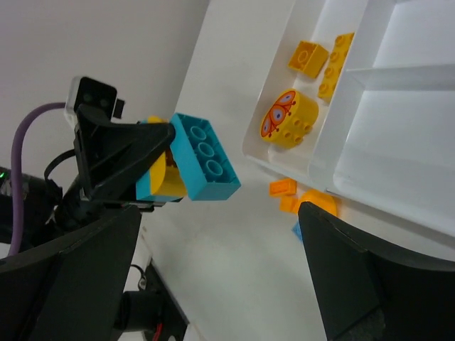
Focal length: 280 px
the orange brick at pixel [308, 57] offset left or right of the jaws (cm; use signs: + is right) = 9
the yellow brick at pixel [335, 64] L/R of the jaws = right
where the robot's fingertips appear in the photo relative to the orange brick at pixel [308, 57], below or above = below
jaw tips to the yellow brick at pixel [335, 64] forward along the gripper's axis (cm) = 17
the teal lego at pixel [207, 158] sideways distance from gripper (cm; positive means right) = -1
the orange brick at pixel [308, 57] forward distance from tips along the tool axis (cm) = 20
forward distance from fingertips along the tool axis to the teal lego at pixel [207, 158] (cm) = 5
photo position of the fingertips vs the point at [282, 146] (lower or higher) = lower
